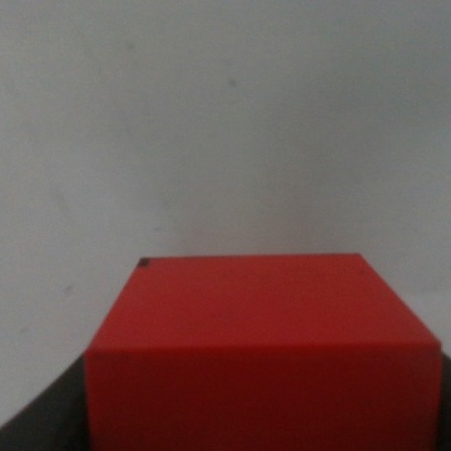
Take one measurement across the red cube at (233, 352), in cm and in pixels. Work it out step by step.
Physical span ≈ 5.8 cm
Edges: (85, 352), (440, 352)
Span in pixels = 440 − 85 = 355 px
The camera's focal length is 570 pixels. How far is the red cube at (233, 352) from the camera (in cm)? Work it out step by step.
Distance = focal length × physical span ÷ span in pixels = 570 × 5.8 ÷ 355 = 9.3 cm
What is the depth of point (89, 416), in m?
0.088
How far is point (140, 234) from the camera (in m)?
0.160
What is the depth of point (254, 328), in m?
0.099
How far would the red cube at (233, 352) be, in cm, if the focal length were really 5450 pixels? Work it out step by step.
Distance = focal length × physical span ÷ span in pixels = 5450 × 5.8 ÷ 355 = 89.0 cm
